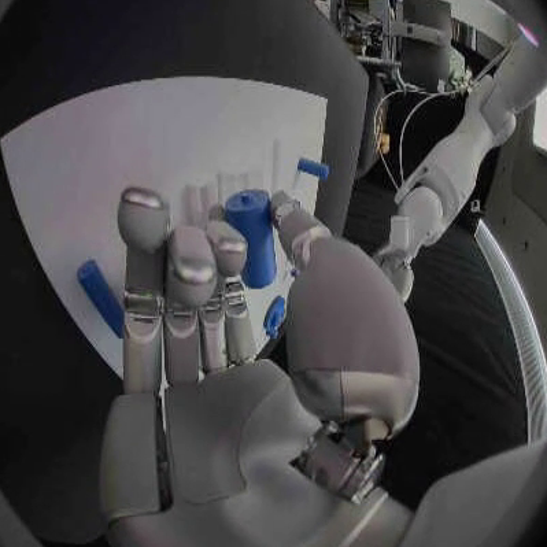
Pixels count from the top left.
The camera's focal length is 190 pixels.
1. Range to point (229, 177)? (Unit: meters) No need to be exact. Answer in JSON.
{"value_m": 0.16}
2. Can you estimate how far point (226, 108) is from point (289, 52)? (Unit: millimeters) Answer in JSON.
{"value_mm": 121}
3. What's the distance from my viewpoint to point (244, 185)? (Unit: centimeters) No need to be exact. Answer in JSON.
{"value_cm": 18}
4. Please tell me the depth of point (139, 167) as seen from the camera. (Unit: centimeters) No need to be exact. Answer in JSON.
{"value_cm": 9}
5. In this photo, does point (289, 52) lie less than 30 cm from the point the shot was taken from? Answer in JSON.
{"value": true}
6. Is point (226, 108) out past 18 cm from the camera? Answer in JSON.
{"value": false}
